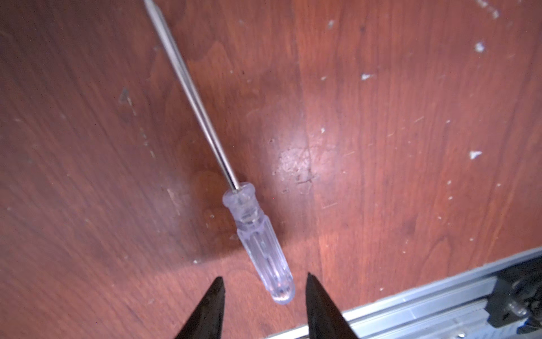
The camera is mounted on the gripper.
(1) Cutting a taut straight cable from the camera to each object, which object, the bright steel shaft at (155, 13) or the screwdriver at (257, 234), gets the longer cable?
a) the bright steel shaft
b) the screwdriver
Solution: b
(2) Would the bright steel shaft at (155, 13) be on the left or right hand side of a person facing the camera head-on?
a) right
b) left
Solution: a
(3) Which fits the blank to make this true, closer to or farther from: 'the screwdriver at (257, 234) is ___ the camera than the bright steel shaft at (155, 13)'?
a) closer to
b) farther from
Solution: b
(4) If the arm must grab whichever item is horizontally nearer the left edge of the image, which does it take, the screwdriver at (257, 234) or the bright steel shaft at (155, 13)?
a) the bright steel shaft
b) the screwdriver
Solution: a
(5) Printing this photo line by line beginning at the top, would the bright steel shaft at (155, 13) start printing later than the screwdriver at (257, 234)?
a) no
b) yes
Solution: a
